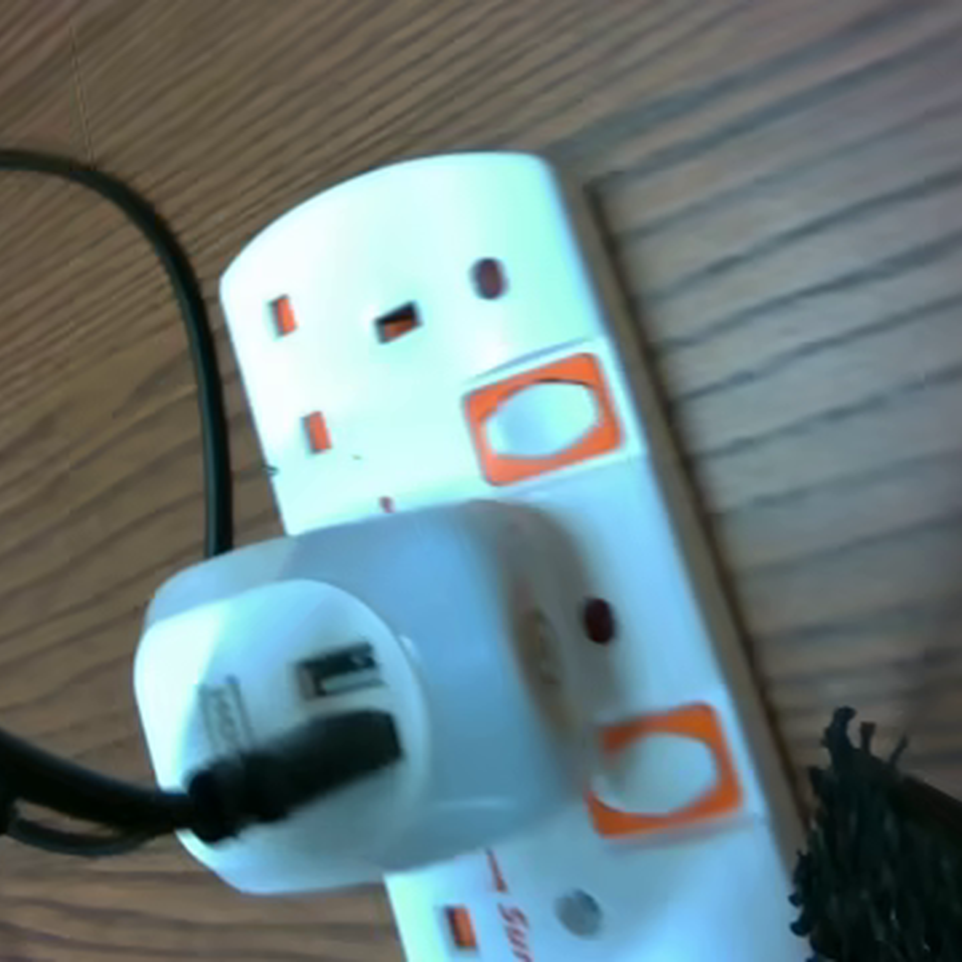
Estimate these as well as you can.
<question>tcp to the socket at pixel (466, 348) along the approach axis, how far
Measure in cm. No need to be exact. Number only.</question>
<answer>6</answer>
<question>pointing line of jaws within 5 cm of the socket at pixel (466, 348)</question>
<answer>yep</answer>
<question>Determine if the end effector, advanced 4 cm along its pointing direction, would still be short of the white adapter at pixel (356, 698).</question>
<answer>nope</answer>
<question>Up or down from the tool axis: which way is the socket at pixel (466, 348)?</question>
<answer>up</answer>
